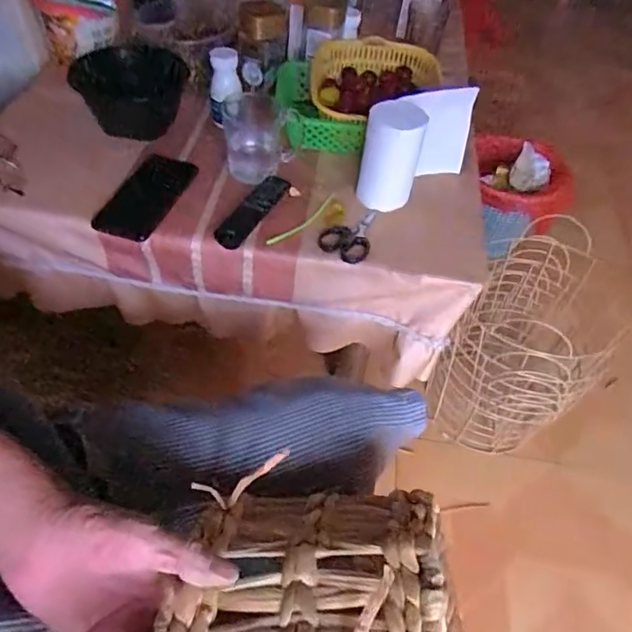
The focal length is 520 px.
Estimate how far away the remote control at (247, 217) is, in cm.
68.8
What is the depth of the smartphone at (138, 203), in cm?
69.6
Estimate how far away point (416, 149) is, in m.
0.69
